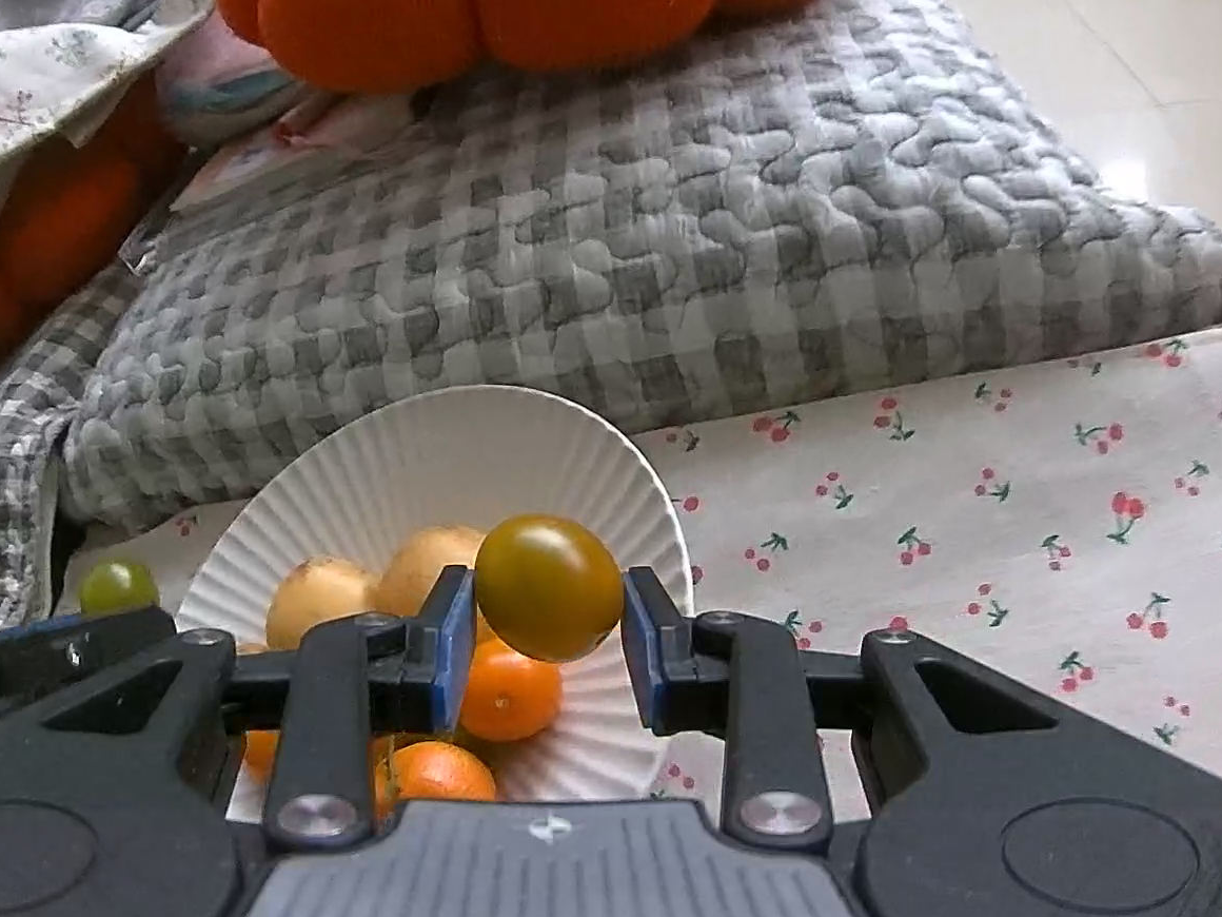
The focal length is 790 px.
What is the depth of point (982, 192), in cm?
24.1
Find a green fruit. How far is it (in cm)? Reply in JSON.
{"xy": [117, 584], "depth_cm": 20.5}
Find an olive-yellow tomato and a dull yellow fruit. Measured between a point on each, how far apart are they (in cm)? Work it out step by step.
Olive-yellow tomato: pixel (550, 589), depth ≈ 13.3 cm
Dull yellow fruit: pixel (328, 589), depth ≈ 25.6 cm
Difference across the image ≈ 8.1 cm
Depth difference = 25.6 - 13.3 = 12.3 cm
Distance = sqrt(difference across the image^2 + depth difference^2) = sqrt(8.1^2 + 12.3^2) = 14.7 cm
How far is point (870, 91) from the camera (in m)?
0.277
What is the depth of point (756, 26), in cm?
34.7
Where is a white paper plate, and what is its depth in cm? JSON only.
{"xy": [456, 455], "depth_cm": 29.2}
